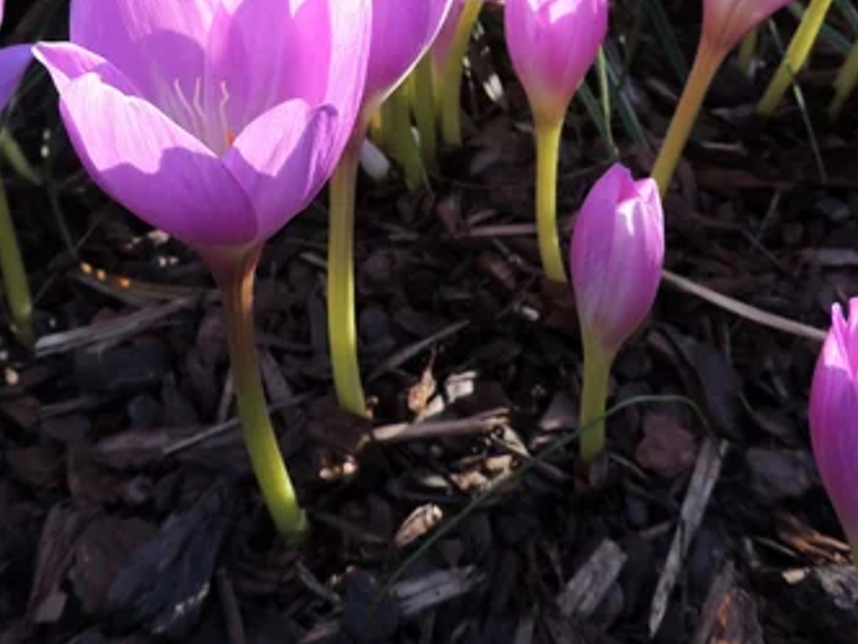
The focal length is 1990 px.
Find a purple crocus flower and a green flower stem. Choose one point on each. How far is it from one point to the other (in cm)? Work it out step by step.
Purple crocus flower: pixel (213, 81), depth ≈ 36.2 cm
Green flower stem: pixel (257, 402), depth ≈ 38.8 cm
Difference in the image plane ≈ 6.3 cm
Depth difference = 38.8 - 36.2 = 2.6 cm
Straight-line distance = √(difference in the image plane² + depth difference²) = √(6.3² + 2.6²) = 6.8 cm
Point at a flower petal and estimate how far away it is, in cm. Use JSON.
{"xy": [156, 166], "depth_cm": 33.3}
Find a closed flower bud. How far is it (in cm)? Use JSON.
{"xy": [616, 257], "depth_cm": 38.9}
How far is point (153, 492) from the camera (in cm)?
44.4
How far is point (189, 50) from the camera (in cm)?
36.2
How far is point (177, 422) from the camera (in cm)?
46.2
